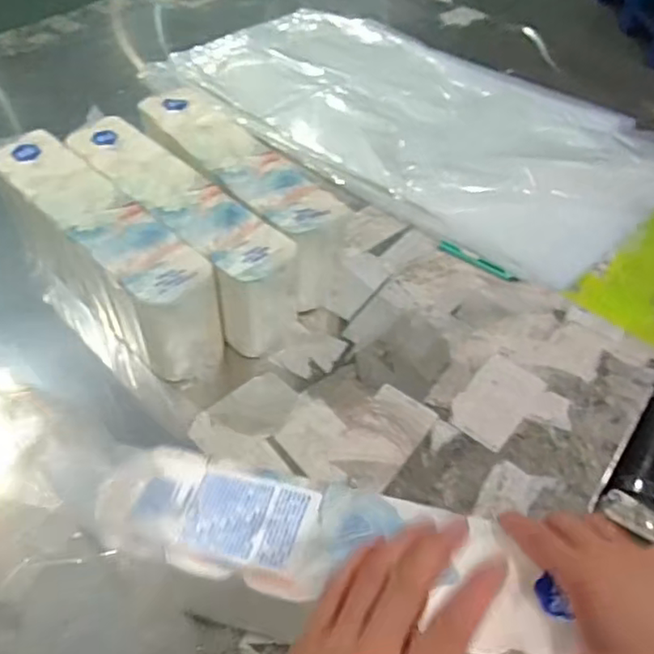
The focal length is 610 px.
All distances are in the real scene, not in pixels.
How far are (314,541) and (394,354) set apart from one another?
36.4 centimetres

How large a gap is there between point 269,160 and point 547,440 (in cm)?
51.3

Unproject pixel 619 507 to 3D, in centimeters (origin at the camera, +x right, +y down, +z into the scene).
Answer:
(30.7, 19.0, 63.0)

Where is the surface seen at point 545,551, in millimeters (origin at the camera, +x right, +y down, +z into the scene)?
(140, 144, 385)

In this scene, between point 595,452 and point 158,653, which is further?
point 595,452

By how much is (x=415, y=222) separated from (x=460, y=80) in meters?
0.422

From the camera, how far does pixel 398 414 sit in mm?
704

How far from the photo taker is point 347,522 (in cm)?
44.1

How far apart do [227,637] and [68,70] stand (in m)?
1.157

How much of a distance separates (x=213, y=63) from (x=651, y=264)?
0.880 m

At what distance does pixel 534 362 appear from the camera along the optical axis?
77.1cm

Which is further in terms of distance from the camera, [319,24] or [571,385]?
[319,24]

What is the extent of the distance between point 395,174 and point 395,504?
631 millimetres

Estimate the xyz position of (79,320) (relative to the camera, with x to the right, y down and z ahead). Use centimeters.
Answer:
(-33.8, -0.8, 83.7)

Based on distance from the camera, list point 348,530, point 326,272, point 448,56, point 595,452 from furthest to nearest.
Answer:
point 448,56, point 326,272, point 595,452, point 348,530

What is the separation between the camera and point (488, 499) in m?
0.641

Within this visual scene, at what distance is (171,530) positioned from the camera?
0.460 metres

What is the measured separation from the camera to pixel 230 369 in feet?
2.668

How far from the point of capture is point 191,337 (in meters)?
0.701

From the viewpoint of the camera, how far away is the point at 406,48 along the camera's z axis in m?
1.315

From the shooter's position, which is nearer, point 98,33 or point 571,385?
point 571,385

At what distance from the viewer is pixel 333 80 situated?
121.0cm

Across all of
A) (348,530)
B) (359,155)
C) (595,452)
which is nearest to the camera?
(348,530)
